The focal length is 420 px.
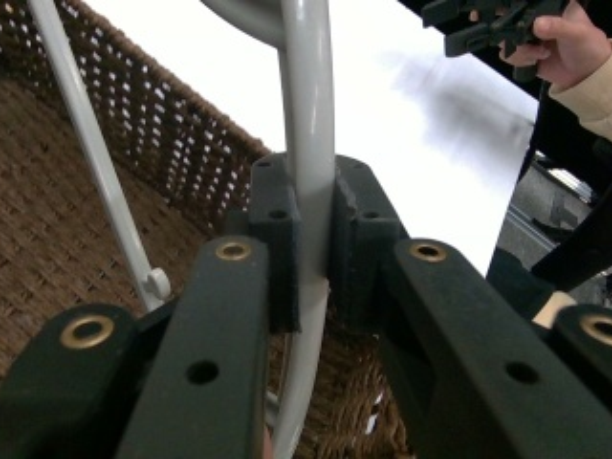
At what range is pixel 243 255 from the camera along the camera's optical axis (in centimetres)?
7.8

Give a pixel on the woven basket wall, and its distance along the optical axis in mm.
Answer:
(165, 123), 258 mm

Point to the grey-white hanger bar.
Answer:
(308,115)

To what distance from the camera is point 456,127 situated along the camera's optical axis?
53.9cm

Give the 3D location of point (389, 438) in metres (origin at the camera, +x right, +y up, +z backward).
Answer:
(0.038, -0.095, -0.190)

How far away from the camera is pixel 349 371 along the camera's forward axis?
0.307 metres

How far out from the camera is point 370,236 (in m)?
0.086

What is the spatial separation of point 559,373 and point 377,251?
0.130 ft

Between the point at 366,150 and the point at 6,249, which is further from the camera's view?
the point at 366,150

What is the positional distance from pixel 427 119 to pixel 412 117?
2.5 centimetres

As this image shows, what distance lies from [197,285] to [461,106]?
57.8 cm

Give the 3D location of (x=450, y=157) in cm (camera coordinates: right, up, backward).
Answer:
(17.0, 8.5, -50.2)

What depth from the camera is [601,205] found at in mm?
570

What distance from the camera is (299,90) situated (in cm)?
9.0

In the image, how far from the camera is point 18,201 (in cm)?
27.4

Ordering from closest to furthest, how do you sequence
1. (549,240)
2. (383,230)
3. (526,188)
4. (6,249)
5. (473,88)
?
(383,230)
(6,249)
(473,88)
(549,240)
(526,188)

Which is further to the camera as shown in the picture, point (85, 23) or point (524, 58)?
point (524, 58)

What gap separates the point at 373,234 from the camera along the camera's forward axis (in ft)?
0.281

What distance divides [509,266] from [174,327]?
1.756 feet
